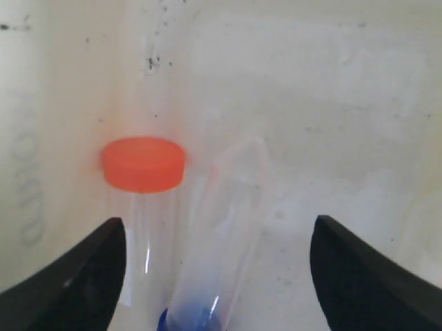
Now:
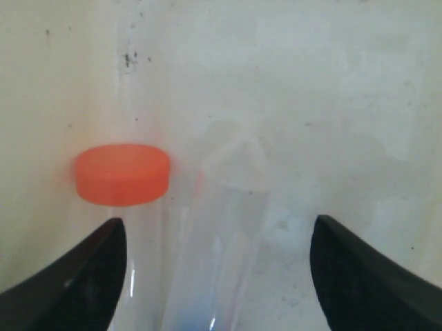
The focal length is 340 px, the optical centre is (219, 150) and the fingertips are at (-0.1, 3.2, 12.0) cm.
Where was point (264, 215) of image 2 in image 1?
[265, 206]
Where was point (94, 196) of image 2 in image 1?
[118, 182]
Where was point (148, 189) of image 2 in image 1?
[166, 179]
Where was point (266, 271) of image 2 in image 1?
[264, 254]
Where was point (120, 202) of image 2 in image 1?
[140, 189]
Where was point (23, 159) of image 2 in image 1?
[63, 148]
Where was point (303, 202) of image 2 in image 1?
[300, 196]
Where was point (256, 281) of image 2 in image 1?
[255, 262]
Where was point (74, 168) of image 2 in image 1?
[103, 157]
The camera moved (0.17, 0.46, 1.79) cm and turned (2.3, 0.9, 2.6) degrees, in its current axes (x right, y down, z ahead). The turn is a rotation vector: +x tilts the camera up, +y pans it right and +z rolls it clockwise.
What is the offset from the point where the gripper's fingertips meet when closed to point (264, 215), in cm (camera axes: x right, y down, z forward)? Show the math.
Match in image 1: (265, 206)
Lens distortion: small
With the camera's turn undone = (265, 206) rotated by (-2.3, -0.9, -2.6) degrees = (263, 218)
Shift in y = 218 - 215 = 3 px, too small to triangulate
Depth by eye ≈ 13.5 cm
Right of the camera = (x - centre x) · depth / focal length = (264 - 219) · 13.5 / 340 = 1.8 cm
Down from the camera = (y - centre y) · depth / focal length = (215 - 150) · 13.5 / 340 = 2.6 cm
From the fingertips = (right, down, depth) - fingertips = (1.8, 2.6, 13.5) - (-0.1, 3.2, 12.0) = (1.9, -0.6, 1.5) cm
If I closed now, would that point be between the fingertips? no
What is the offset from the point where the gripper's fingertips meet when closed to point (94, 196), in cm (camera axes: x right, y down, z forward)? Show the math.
Match in image 1: (118, 182)
Lens distortion: small
With the camera's turn undone = (118, 182) rotated by (-2.3, -0.9, -2.6) degrees = (114, 201)
Shift in x = 114 - 94 = 20 px
Pixels from centre = 114 - 219 = -105 px
Depth = (focal length · move right - pixels from centre · move ahead) / shift = (340 · 0.17 - (-105) · 1.79) / 20 = (57.8 - (-187.95)) / 20 = 245.75 / 20 = 12.3 cm
Right of the camera = (x - centre x) · depth / focal length = (94 - 219) · 12.3 / 340 = -4.5 cm
Down from the camera = (y - centre y) · depth / focal length = (196 - 150) · 12.3 / 340 = 1.7 cm
From the fingertips = (right, down, depth) - fingertips = (-4.5, 1.7, 12.3) - (-0.1, 3.2, 12.0) = (-4.4, -1.5, 0.3) cm
If I closed now, would that point be between the fingertips? maybe
